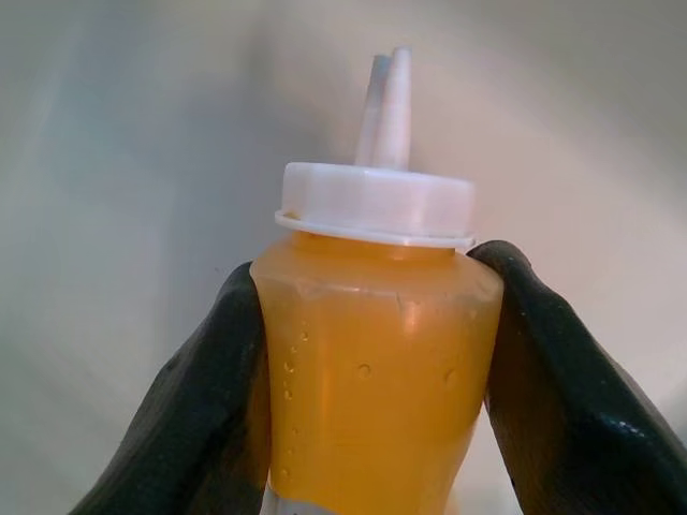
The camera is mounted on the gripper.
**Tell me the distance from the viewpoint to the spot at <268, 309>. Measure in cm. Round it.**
Somewhere near 7 cm.

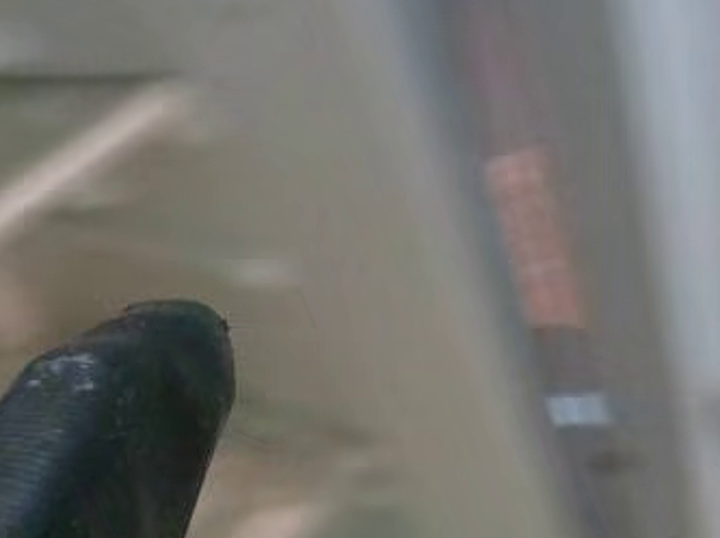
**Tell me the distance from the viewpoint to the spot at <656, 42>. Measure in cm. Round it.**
Somewhere near 19 cm.

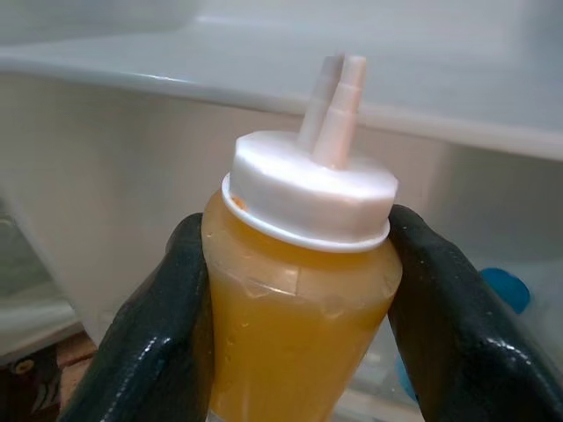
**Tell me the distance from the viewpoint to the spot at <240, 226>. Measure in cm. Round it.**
Somewhere near 7 cm.

